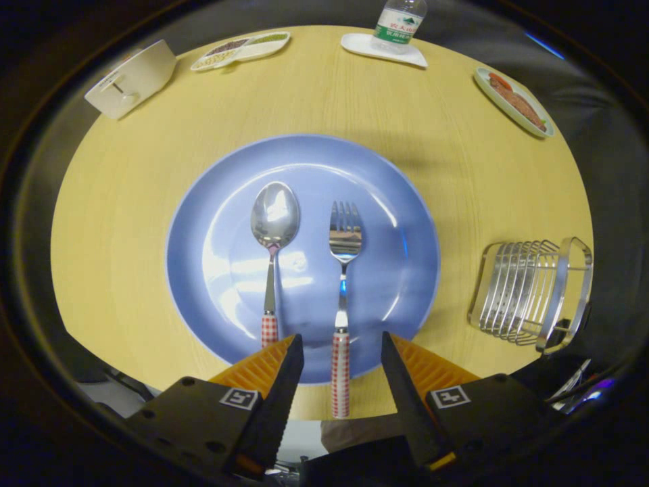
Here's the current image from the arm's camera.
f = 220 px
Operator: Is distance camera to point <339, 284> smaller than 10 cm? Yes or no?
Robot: no
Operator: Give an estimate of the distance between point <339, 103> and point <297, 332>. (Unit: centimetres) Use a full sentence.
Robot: Point <339, 103> and point <297, 332> are 25.5 cm apart.
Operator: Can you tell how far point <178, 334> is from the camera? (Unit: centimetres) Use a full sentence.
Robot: Point <178, 334> has a depth from the camera of 16.3 cm.
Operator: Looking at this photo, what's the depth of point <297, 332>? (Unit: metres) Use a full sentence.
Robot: Seen from the camera, point <297, 332> lies at a depth of 0.161 m.
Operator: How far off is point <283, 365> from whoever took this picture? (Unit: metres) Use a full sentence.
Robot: Measured from the camera, point <283, 365> is 0.102 m away.
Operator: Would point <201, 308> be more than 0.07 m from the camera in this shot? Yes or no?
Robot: yes
